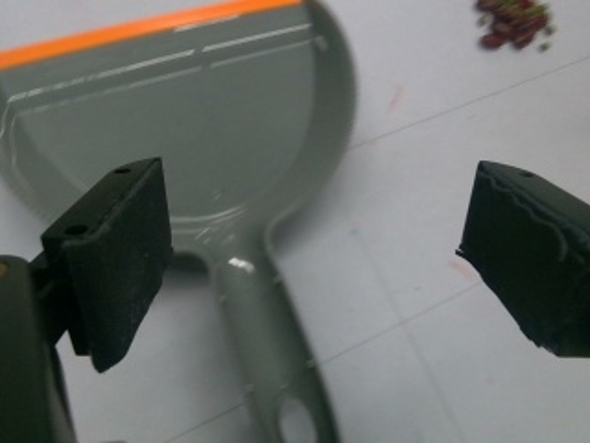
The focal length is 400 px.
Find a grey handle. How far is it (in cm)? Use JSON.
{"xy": [286, 392], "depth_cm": 17.4}
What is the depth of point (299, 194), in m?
0.205
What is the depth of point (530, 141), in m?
0.226
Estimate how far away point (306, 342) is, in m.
0.181
